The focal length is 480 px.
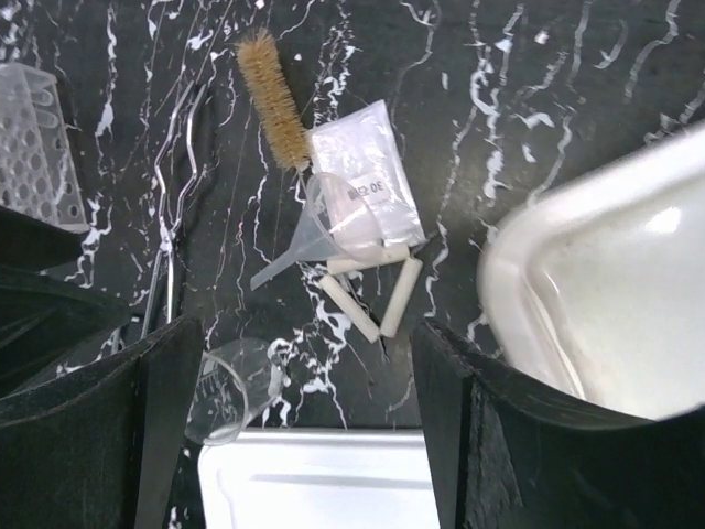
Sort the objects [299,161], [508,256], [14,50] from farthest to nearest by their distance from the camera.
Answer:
1. [14,50]
2. [299,161]
3. [508,256]

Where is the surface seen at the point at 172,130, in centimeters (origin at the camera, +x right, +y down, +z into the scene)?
(-13.6, -10.1, 35.3)

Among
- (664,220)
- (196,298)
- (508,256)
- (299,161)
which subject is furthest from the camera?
(196,298)

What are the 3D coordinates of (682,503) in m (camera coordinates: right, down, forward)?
(0.029, 0.021, 0.043)

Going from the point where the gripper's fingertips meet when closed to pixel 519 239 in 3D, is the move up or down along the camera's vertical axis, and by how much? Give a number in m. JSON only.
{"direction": "up", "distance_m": 0.028}

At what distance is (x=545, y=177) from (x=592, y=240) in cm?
4.6

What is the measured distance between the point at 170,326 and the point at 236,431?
0.843ft

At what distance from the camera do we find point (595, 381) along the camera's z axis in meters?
0.29

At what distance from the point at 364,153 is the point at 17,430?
0.28m

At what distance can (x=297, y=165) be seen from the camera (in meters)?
0.33

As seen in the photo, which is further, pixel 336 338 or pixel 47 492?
pixel 336 338

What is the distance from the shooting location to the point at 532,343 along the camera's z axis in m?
0.17

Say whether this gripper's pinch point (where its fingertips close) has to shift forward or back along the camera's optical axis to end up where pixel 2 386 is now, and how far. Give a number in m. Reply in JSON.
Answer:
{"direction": "forward", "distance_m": 0.035}

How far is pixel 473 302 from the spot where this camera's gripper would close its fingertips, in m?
0.19

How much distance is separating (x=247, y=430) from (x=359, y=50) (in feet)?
0.93

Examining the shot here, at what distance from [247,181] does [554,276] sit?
217mm

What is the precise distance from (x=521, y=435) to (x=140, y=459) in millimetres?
75

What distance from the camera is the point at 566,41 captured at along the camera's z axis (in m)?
0.29

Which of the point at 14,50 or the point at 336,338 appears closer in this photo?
the point at 336,338

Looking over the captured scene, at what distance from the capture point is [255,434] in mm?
353

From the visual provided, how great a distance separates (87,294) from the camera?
0.659 ft

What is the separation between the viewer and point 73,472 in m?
0.07

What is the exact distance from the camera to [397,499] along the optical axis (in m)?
0.32

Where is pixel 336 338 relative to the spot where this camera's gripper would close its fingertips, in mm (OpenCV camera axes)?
(4, 33, 190)

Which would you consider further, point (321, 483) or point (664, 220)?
point (321, 483)

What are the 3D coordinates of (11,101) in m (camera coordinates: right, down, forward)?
(-0.288, -0.137, 0.386)

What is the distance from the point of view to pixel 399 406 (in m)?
0.33
